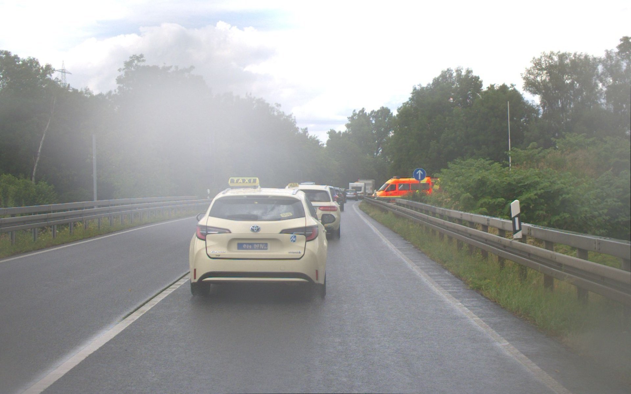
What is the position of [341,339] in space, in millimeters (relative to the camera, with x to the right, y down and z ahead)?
(275, 1432, 11044)

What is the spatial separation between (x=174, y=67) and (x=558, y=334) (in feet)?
215

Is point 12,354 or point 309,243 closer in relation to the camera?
point 12,354

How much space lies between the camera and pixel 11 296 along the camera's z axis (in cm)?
1452

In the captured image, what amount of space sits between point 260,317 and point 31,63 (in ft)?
224

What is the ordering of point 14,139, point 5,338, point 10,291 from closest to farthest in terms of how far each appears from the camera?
point 5,338 → point 10,291 → point 14,139

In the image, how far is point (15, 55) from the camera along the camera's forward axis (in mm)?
79107

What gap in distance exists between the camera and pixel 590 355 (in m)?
9.99

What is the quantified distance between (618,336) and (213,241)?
5.09 m

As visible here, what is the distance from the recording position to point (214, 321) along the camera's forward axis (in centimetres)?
1291

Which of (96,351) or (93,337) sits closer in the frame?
(96,351)

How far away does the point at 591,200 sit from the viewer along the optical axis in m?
41.6

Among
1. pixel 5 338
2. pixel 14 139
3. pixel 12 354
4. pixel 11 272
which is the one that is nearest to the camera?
pixel 12 354

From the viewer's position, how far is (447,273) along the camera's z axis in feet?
63.3

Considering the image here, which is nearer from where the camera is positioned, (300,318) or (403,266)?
(300,318)

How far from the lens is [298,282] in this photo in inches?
532

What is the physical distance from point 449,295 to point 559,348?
4.85 meters

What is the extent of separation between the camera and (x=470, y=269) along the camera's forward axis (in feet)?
62.8

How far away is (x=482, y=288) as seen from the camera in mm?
16303

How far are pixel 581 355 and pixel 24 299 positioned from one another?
7.08m

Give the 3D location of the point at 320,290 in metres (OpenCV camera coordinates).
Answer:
(0.09, 1.18, 13.79)

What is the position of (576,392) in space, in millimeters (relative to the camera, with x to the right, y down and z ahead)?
(1962, 1479, 8392)

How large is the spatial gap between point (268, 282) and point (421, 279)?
5050mm
